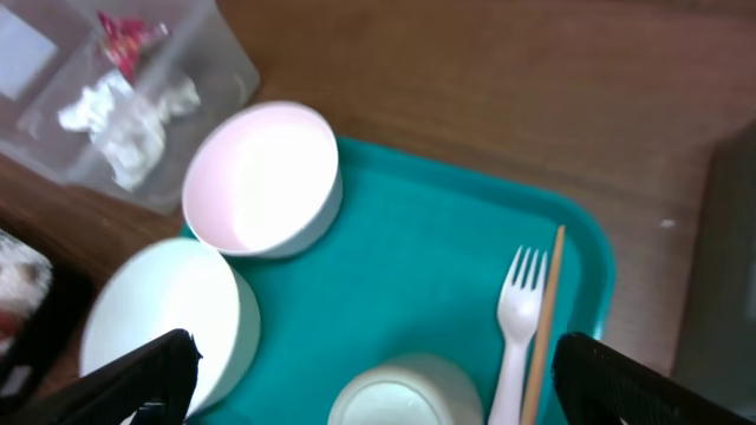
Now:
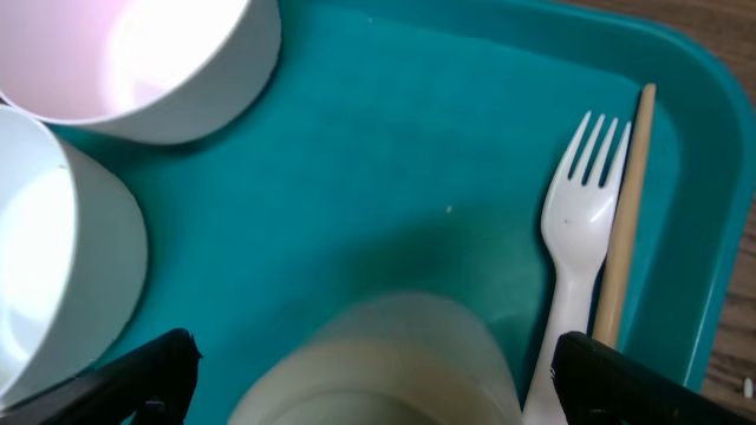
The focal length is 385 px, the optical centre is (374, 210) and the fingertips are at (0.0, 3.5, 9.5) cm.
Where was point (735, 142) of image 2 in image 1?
[603, 263]
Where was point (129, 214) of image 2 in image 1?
[251, 298]
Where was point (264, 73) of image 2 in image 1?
[332, 216]
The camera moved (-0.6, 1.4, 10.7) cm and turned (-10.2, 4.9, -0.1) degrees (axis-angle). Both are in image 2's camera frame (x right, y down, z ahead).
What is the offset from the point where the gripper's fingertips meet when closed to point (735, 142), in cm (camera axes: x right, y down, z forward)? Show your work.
Same point in image 1: (603, 263)
Lens distortion: small
Corrected for the turn = (603, 263) rotated by (10.2, -4.9, 0.1) degrees = (559, 194)
Shift in x = 559 − 735 = -176 px
Pixels from centre = 559 − 374 = 185 px
Depth = (focal length × move right − pixels from centre × move ahead) / shift = (385 × (-0.6) − 185 × 10.7) / (-176) = (-231 − 1979.5) / (-176) = -2210.5 / (-176) = 12.6 cm
Right of the camera ≈ 12.0 cm
Down from the camera ≈ -2.3 cm
Offset = (right, down, depth) − fingertips = (12.0, -2.3, 12.6) − (0.0, 3.5, 9.5) = (12.0, -5.8, 3.1) cm
Is that point where the fingertips would close? no
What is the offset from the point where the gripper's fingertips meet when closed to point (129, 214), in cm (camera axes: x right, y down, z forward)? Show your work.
Same point in image 1: (251, 298)
Lens distortion: small
Corrected for the turn = (251, 298) rotated by (10.2, -4.9, 0.1) degrees = (217, 229)
Shift in x = 217 − 129 = 88 px
Pixels from centre = 217 − 374 = -157 px
Depth = (focal length × move right − pixels from centre × move ahead) / shift = (385 × (-0.6) − (-157) × 10.7) / 88 = (-231 − (-1679.9)) / 88 = 1448.9 / 88 = 16.5 cm
Right of the camera = (x − centre x) × depth / focal length = (129 − 374) × 16.5 / 385 = -10.5 cm
Down from the camera = (y − centre y) × depth / focal length = (214 − 210) × 16.5 / 385 = 0.2 cm
Offset = (right, down, depth) − fingertips = (-10.5, 0.2, 16.5) − (0.0, 3.5, 9.5) = (-10.5, -3.3, 7.0) cm
Is that point where the fingertips would close? no
